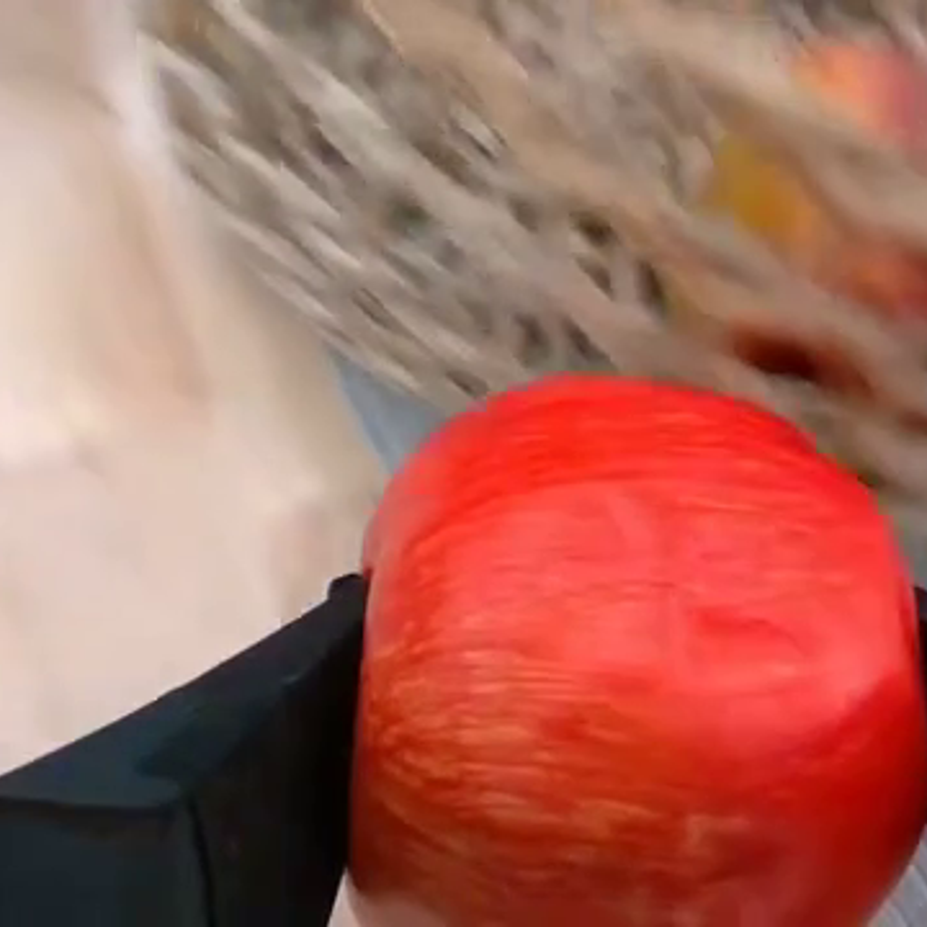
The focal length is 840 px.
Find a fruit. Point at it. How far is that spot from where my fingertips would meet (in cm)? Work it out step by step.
Where the fingertips would meet: pixel (646, 609), depth ~ 10.9 cm
Fruit: pixel (639, 760), depth ~ 6.9 cm
Forward = object depth - fingertip depth = 6.9 - 10.9 = -4.0 cm
Right of the fingertips ~ -0.4 cm
Down from the fingertips ~ 0.6 cm
Distance = sqrt(forward**2 + right**2 + down**2) = sqrt((-4.0)**2 + (-0.4)**2 + 0.6**2) = 4.1 cm
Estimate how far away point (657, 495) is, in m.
0.081
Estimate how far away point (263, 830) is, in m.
0.069
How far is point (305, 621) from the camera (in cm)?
9.0
